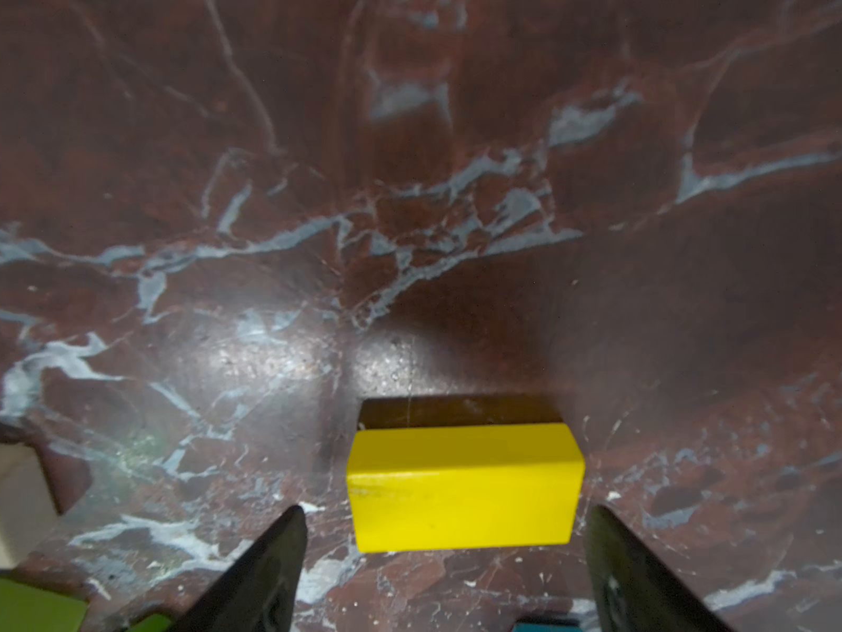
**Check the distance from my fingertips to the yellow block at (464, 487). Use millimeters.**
11 millimeters

